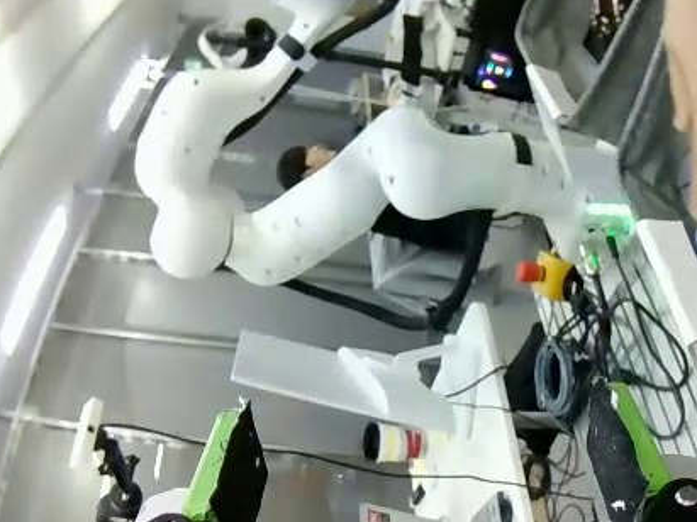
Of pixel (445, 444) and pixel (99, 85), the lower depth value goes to pixel (445, 444).
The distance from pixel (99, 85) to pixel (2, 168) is 4 feet.
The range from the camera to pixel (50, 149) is 11 feet.
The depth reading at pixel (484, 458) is 3 feet.
